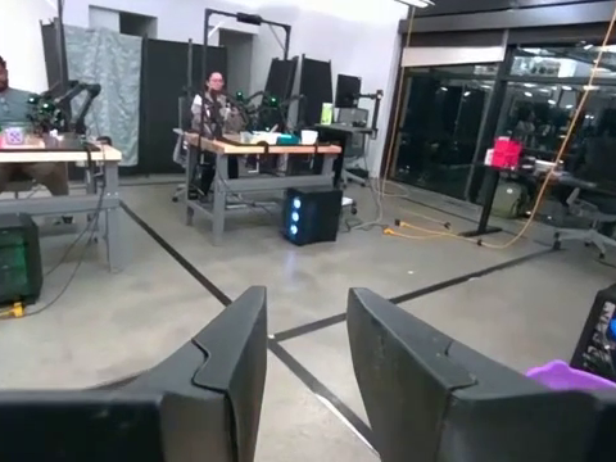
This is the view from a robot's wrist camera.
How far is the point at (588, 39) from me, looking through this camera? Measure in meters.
4.518 meters
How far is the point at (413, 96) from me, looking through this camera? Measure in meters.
6.079 meters
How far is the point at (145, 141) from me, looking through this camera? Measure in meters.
5.601 meters
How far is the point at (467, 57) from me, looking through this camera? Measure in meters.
5.427 meters
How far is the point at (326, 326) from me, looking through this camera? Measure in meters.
2.496 meters
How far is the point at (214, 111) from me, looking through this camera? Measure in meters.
3.604 meters
